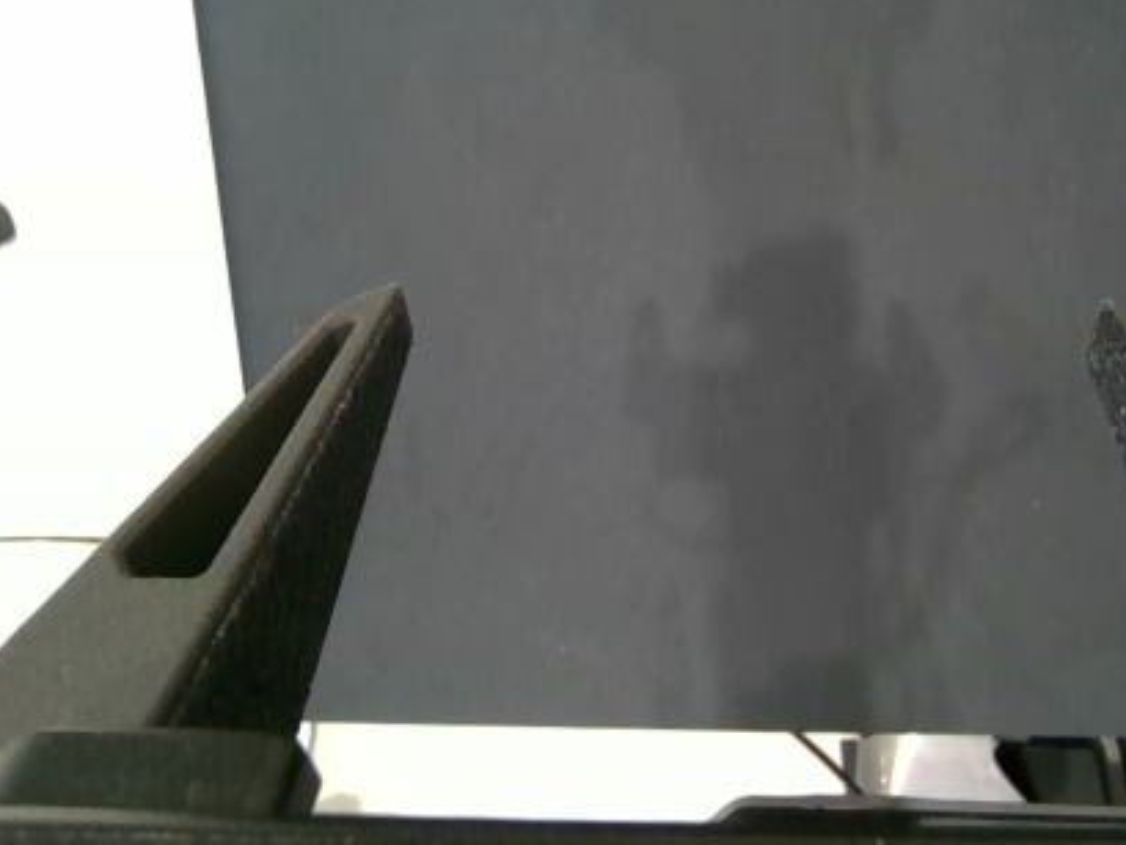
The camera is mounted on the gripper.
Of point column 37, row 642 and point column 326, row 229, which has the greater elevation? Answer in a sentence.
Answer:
It's point column 37, row 642.
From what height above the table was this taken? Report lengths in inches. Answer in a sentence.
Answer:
The camera is at 15.0 inches.
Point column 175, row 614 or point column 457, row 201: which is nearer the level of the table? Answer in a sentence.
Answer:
It's point column 457, row 201.
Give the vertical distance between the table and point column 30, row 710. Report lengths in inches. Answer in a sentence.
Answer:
It's 13.0 inches up.
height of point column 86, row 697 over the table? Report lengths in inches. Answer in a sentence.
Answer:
It's 12.9 inches up.
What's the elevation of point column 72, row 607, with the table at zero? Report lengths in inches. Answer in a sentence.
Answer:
It's 12.7 inches up.
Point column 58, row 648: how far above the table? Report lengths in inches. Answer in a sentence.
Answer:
It's 12.8 inches up.
